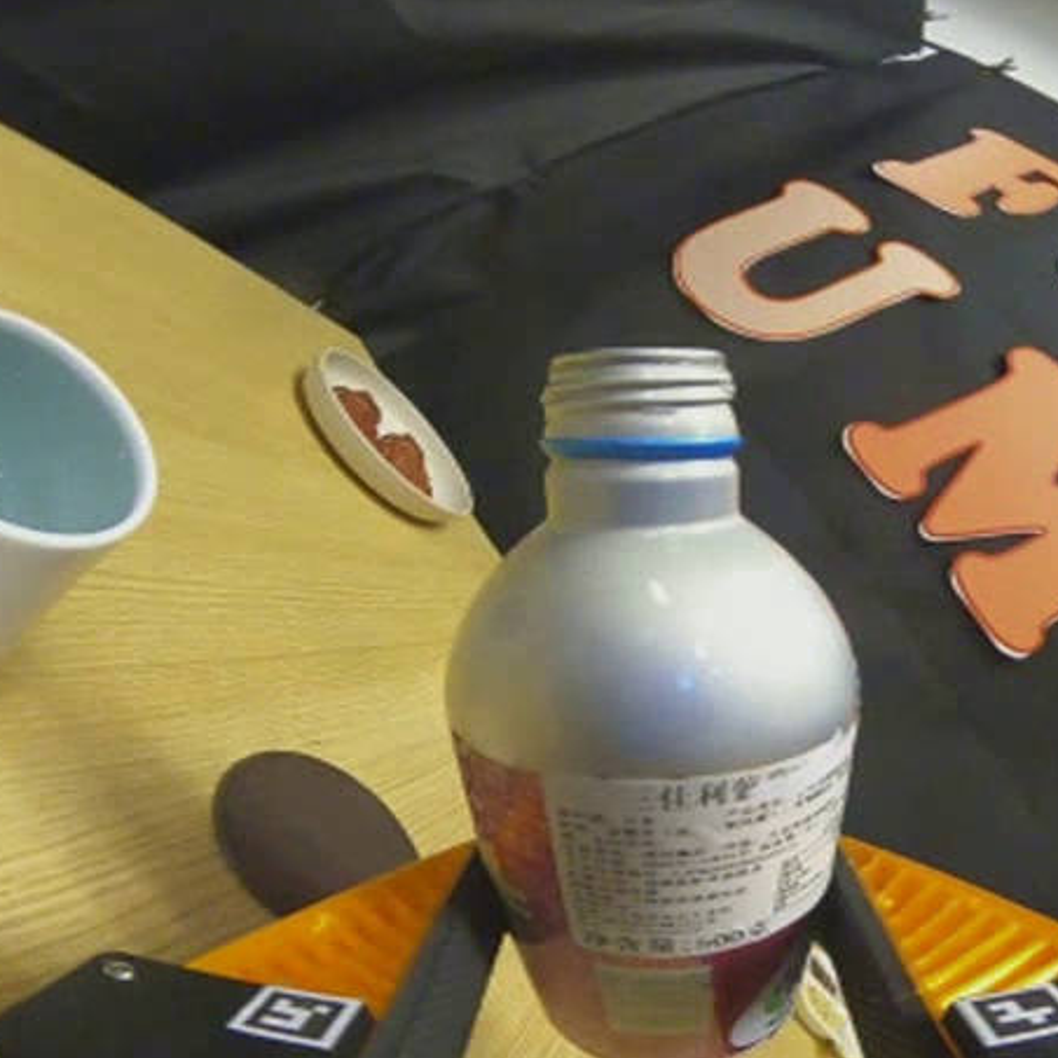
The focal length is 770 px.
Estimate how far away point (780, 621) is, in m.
0.10
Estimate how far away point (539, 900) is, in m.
0.11
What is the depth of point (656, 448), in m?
0.10
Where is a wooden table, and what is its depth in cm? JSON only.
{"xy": [59, 813], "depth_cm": 15.8}
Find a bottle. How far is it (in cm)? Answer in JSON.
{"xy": [654, 717], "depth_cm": 9.6}
